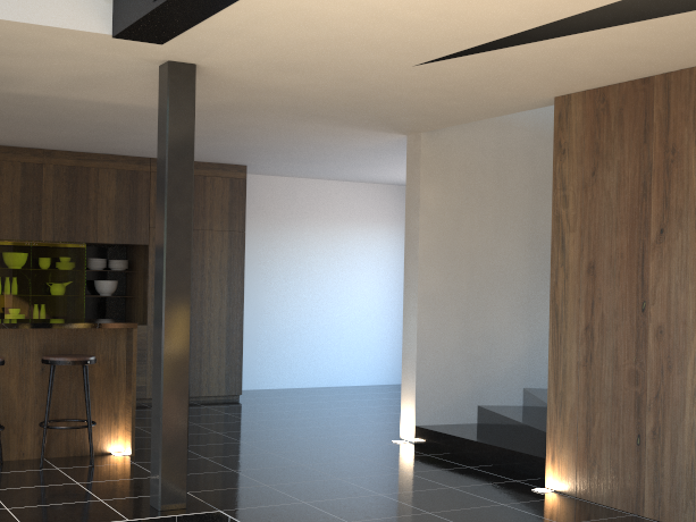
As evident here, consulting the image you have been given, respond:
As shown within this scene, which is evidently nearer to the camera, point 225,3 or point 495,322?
point 225,3

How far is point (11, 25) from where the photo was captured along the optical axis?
5.27 metres

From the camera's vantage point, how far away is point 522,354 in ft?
29.4

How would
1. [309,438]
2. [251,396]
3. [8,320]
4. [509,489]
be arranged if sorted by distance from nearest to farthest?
[509,489] < [8,320] < [309,438] < [251,396]

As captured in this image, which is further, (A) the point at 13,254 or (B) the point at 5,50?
(A) the point at 13,254

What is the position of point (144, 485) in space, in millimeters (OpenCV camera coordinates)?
(-1363, 1505, 6720)

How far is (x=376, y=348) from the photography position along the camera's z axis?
1346 centimetres

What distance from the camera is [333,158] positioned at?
1073cm

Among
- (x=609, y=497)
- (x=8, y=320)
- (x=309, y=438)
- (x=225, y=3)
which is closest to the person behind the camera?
(x=225, y=3)

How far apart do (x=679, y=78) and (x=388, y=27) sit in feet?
6.37

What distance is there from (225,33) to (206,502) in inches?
113

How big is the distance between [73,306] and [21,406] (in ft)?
11.7

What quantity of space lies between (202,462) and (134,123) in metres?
2.95

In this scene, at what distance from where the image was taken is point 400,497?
256 inches

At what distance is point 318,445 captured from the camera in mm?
8479

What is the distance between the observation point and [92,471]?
7.15 metres

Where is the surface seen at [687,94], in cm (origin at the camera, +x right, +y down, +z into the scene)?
(199, -97, 592)

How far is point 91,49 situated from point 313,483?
3.20 meters

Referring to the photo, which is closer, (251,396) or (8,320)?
(8,320)

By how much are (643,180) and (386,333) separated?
24.9 feet

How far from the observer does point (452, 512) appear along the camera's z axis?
241 inches

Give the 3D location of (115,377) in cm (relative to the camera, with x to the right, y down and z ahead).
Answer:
(-183, 91, 789)

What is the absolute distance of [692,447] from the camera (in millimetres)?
5797
